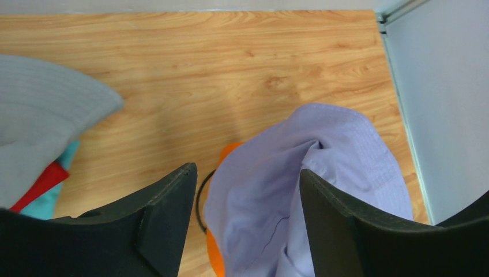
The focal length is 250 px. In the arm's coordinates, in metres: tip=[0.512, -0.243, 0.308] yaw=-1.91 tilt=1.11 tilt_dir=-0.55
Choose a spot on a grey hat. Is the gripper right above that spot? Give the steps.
Grey hat: pixel (46, 109)
Where the gripper would land: (179, 182)
Error right in the image ≈ -0.148 m
Error up in the image ≈ 0.058 m
Image right, in the arm's axes = (cos(yaw), sin(yaw)) = (cos(-1.91), sin(-1.91)) = (-0.333, -0.943)
Image up, in the arm's axes = (-sin(yaw), cos(yaw)) = (0.943, -0.333)
Move = error right × image right + error up × image up = -0.148 × (-0.333, -0.943) + 0.058 × (0.943, -0.333) = (0.104, 0.120) m
Target = tip + move = (0.512, -0.243) + (0.104, 0.120) = (0.616, -0.123) m
Length of the move = √(0.104² + 0.120²) = 0.159 m
Lined up (within 0.02 m)? 0.159 ≥ 0.02, so no
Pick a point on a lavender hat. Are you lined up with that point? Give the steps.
Lavender hat: pixel (334, 161)
Where the gripper would land: (179, 182)
Error right in the image ≈ 0.083 m
Error up in the image ≈ 0.012 m
Image right, in the arm's axes = (cos(yaw), sin(yaw)) = (cos(-1.91), sin(-1.91)) = (-0.333, -0.943)
Image up, in the arm's axes = (-sin(yaw), cos(yaw)) = (0.943, -0.333)
Move = error right × image right + error up × image up = 0.083 × (-0.333, -0.943) + 0.012 × (0.943, -0.333) = (-0.016, -0.082) m
Target = tip + move = (0.512, -0.243) + (-0.016, -0.082) = (0.496, -0.325) m
Length of the move = √((-0.016)² + (-0.082)²) = 0.084 m
Lined up (within 0.02 m)? 0.084 ≥ 0.02, so no
